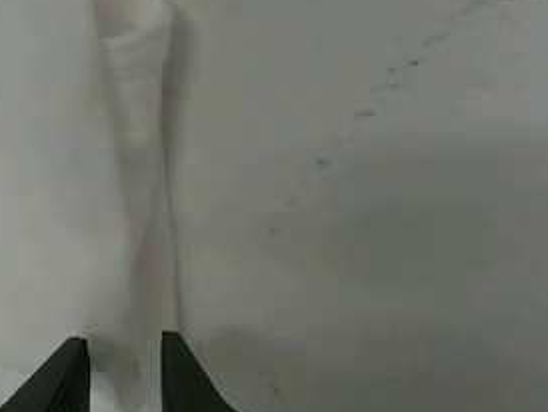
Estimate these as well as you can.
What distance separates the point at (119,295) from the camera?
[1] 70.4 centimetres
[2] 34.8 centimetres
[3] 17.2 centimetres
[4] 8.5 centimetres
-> [3]
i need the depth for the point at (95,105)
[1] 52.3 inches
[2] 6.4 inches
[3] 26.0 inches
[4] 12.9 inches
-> [2]
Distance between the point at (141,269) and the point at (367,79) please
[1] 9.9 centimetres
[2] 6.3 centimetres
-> [2]
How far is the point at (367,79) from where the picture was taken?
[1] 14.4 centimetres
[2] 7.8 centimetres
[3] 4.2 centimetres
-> [1]
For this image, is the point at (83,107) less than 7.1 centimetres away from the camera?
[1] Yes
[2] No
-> [2]
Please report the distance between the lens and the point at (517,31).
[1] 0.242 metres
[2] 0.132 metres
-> [2]
